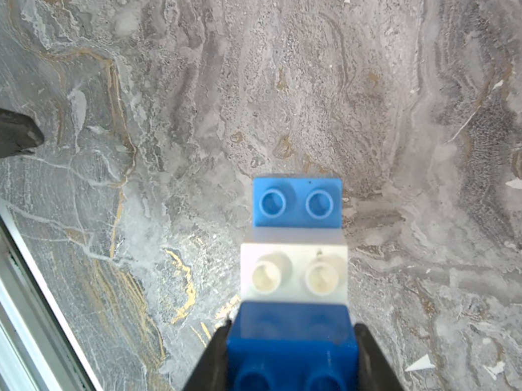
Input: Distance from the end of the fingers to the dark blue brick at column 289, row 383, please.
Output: I'd put it at 1.6 centimeters.
